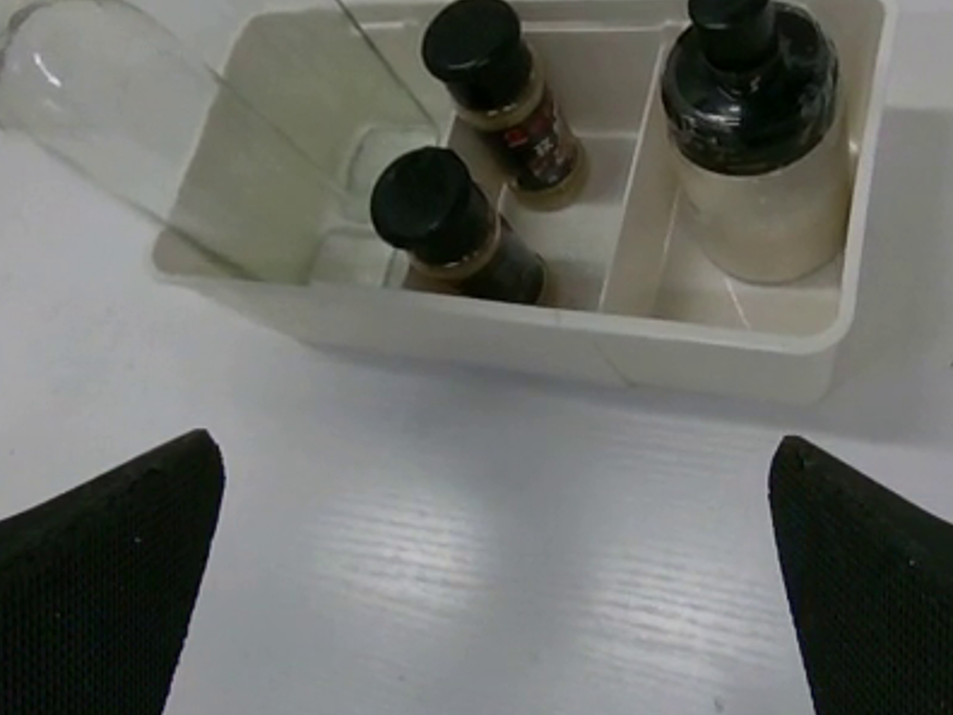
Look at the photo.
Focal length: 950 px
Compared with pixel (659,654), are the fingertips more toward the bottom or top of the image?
The fingertips are nearer the top of the image than pixel (659,654).
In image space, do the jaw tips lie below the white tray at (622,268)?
Yes.
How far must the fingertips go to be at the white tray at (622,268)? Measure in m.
Something like 0.224m.
